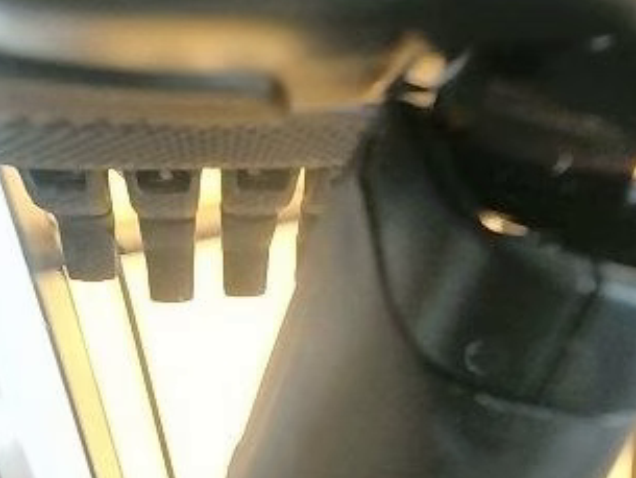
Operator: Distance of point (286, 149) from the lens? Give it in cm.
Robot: 7.8 cm
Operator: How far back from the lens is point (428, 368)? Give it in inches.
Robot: 2.1 in
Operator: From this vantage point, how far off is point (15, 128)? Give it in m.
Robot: 0.072 m
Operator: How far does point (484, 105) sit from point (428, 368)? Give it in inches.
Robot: 0.9 in
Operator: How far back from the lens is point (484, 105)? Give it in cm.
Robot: 5.8 cm
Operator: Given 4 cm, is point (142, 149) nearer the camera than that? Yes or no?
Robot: no
